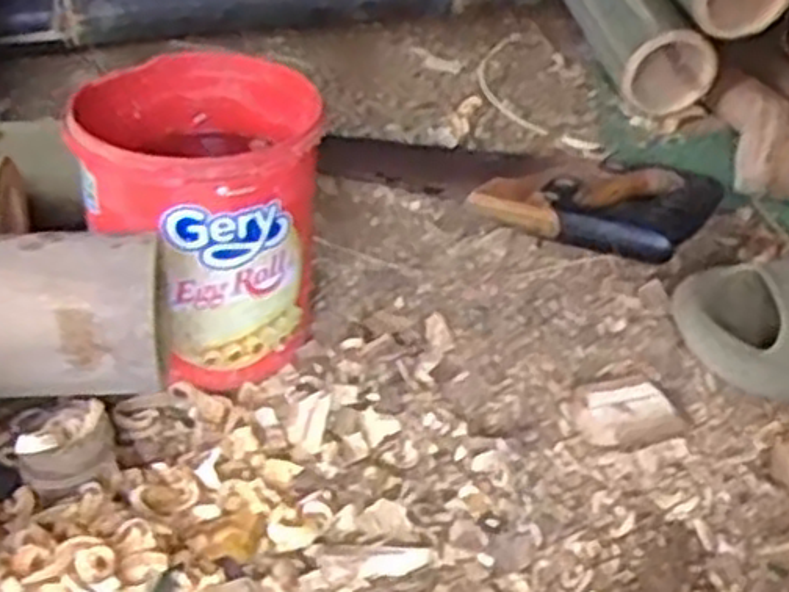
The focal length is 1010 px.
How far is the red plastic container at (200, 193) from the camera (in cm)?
61.3
